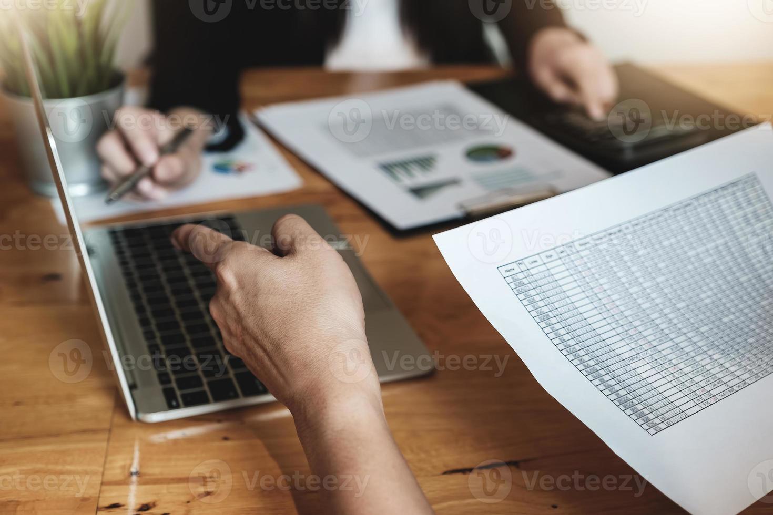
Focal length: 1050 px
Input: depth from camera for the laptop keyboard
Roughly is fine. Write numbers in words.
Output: eighty centimetres
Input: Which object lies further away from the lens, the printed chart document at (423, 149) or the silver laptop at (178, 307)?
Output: the printed chart document
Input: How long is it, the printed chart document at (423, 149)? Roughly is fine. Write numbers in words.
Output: thirty-five centimetres
